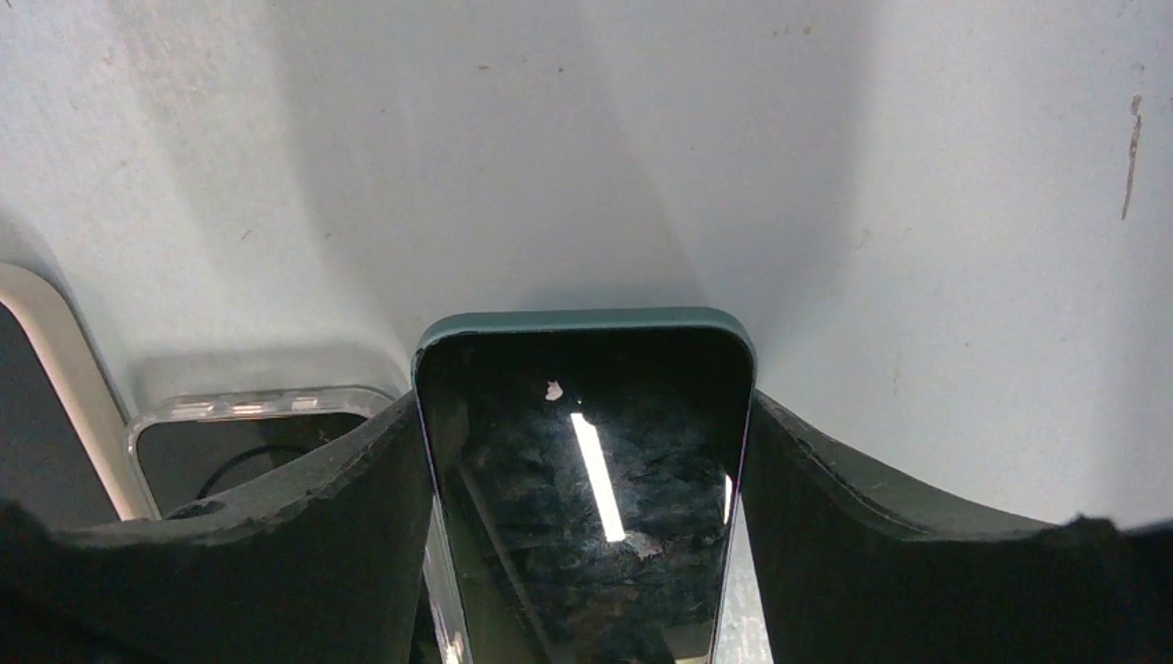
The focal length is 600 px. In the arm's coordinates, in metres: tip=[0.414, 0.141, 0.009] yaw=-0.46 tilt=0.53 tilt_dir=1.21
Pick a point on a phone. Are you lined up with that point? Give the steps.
Phone: pixel (584, 404)
Where the gripper would land: (588, 404)
Gap right in the picture ≈ 0.000 m
Gap up in the picture ≈ 0.008 m
Picture right, in the arm's axes = (cos(yaw), sin(yaw)) = (cos(-0.46), sin(-0.46)) = (0.896, -0.444)
Picture up, in the arm's axes = (-sin(yaw), cos(yaw)) = (0.444, 0.896)
Move = gap right × picture right + gap up × picture up = 0.000 × (0.896, -0.444) + 0.008 × (0.444, 0.896) = (0.004, 0.007) m
Goal = tip + move = (0.414, 0.141) + (0.004, 0.007) = (0.418, 0.148) m
Length of the move = √(0.004² + 0.007²) = 0.008 m
Lined up (within 0.02 m)? 0.008 < 0.02, so yes
